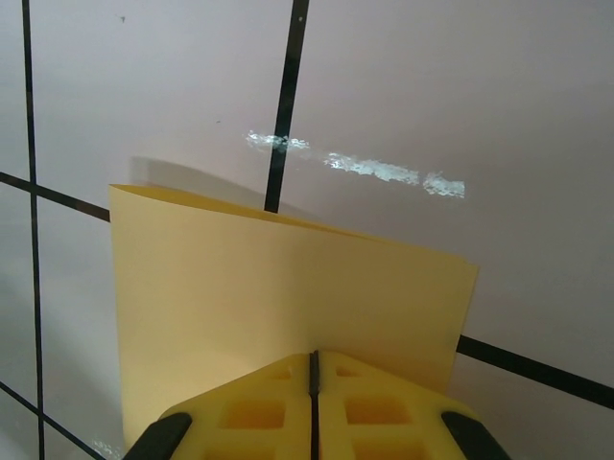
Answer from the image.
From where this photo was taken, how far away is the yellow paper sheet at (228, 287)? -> 96 mm.
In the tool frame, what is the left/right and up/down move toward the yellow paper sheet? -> 22 mm to the left, 17 mm up.
